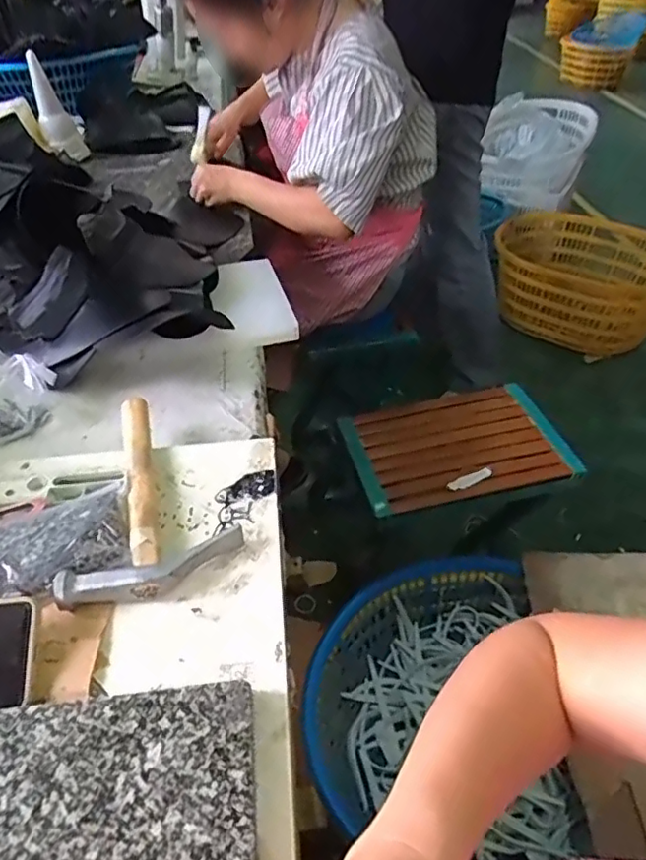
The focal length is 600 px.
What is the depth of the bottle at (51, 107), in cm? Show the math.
Opposite edges: (25, 53), (87, 157)
Real size ≈ 24.5 cm
Apparent size = √((87 − 25)² + (157 − 53)²) = 121 px
Depth = focal length × real size / apparent size = 600 × 24.5 / 121 = 121.5 cm
